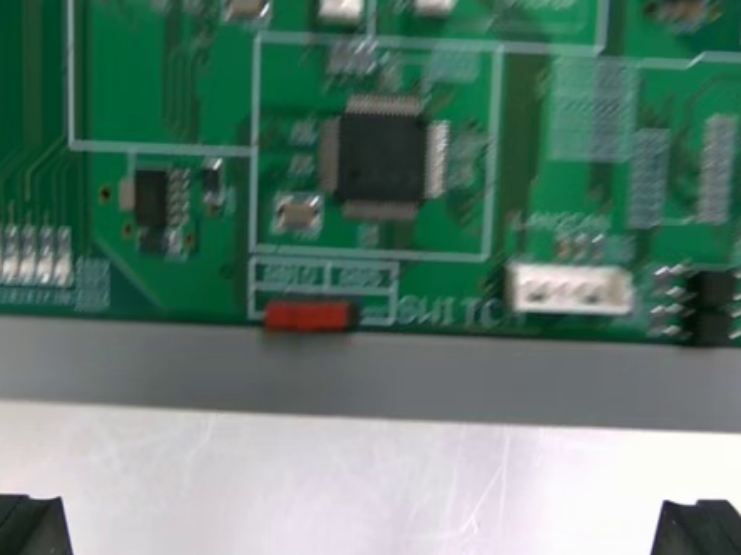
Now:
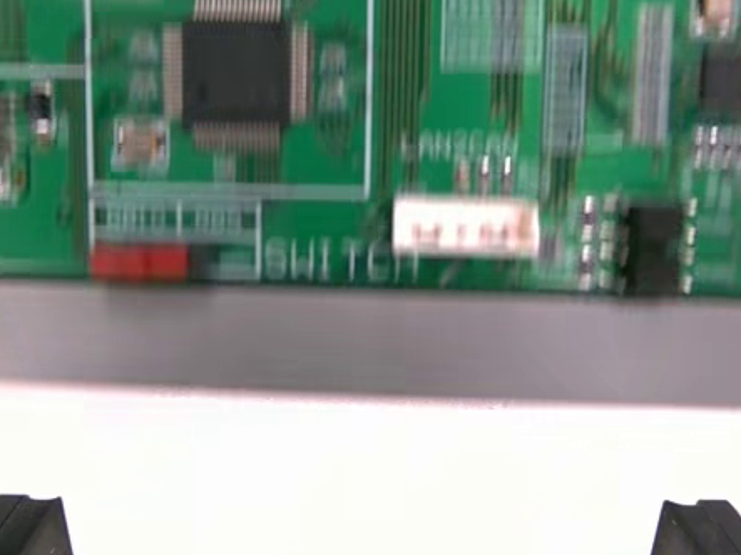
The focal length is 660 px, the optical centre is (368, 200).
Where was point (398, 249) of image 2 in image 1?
[510, 305]
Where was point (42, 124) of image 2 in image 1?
[212, 195]
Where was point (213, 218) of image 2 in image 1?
[356, 276]
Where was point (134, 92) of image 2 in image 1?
[293, 171]
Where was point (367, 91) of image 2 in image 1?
[488, 176]
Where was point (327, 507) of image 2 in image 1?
[337, 503]
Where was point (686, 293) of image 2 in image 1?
[735, 342]
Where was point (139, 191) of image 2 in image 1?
[295, 253]
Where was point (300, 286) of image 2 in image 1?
[425, 333]
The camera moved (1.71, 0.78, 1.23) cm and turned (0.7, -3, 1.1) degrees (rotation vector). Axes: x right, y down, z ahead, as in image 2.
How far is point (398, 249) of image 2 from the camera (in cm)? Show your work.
Match in image 1: (510, 305)
Lens distortion: small
With the camera's turn undone = (510, 305) rotated by (-0.7, 3, -1.1) degrees = (549, 312)
Shift in x = 549 - 398 = 151 px
Pixels from centre = 549 - 368 = 181 px
Depth = (focal length * move right - pixels from centre * move ahead) / shift = (660 * 1.71 - 181 * 1.23) / 151 = (1128.6 - 222.63) / 151 = 905.97 / 151 = 6.0 cm
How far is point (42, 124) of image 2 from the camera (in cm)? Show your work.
Match in image 1: (212, 195)
Lens distortion: small
With the camera's turn undone = (212, 195) rotated by (-0.7, 3, -1.1) degrees = (248, 206)
Shift in x = 248 - 42 = 206 px
Pixels from centre = 248 - 368 = -120 px
Depth = (focal length * move right - pixels from centre * move ahead) / shift = (660 * 1.71 - (-120) * 1.23) / 206 = (1128.6 - (-147.6)) / 206 = 1276.2 / 206 = 6.2 cm
